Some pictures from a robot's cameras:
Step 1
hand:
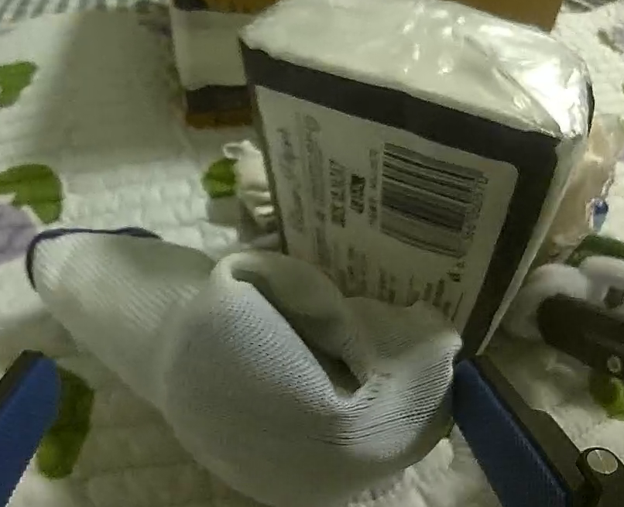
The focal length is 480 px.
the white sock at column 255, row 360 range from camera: 90 mm
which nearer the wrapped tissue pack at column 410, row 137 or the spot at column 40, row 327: The wrapped tissue pack at column 410, row 137
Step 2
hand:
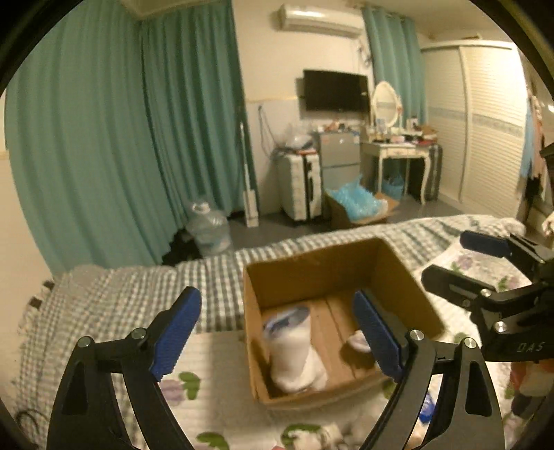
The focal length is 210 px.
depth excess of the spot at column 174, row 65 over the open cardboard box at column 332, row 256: 1040 mm
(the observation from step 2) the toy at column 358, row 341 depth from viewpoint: 254 mm
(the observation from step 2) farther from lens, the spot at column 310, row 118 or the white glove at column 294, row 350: The spot at column 310, row 118
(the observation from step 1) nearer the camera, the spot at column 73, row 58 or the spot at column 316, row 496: The spot at column 316, row 496
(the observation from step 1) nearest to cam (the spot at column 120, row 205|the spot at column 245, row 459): The spot at column 245, row 459
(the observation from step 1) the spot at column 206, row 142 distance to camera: 227 mm
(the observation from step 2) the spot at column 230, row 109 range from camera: 1690 mm
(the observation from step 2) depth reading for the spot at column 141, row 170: 1336 mm
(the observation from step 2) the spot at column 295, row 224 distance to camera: 1909 mm
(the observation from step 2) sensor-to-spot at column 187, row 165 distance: 1810 mm
